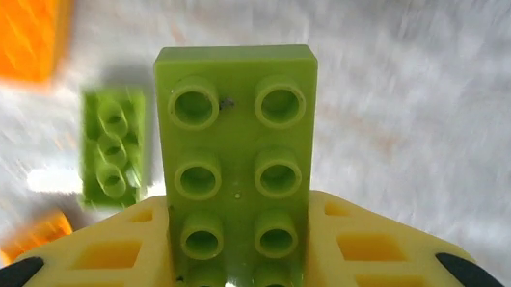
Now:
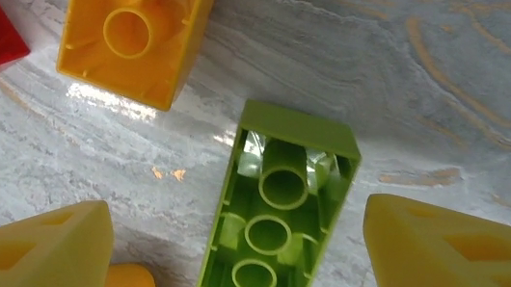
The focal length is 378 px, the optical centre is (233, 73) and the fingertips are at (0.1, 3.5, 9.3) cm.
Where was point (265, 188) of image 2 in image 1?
[106, 125]
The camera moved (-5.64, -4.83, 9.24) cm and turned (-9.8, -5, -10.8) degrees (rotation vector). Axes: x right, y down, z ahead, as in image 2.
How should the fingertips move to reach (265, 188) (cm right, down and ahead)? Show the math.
Same point in image 1: (106, 125)
Lens distortion: small
With the camera's turn undone = (106, 125) rotated by (9.8, 5, 10.8) degrees = (141, 39)
Parallax in y = 39 - 188 = -149 px
Pixels from centre = 39 - 73 = -34 px
Depth = (focal length * move down - pixels from centre * move ahead) / parallax = (378 * (-4.83) - (-34) * 9.24) / (-149) = (-1825.74 - (-314.16)) / (-149) = -1511.58 / (-149) = 10.1 cm
Right of the camera = (x - centre x) * depth / focal length = (265 - 233) * 10.1 / 378 = 0.9 cm
Down from the camera = (y - centre y) * depth / focal length = (188 - 73) * 10.1 / 378 = 3.1 cm
From the fingertips = (right, down, depth) - fingertips = (0.9, 3.1, 10.1) - (0.1, 3.5, 9.3) = (0.8, -0.4, 0.8) cm
Between the fingers? maybe
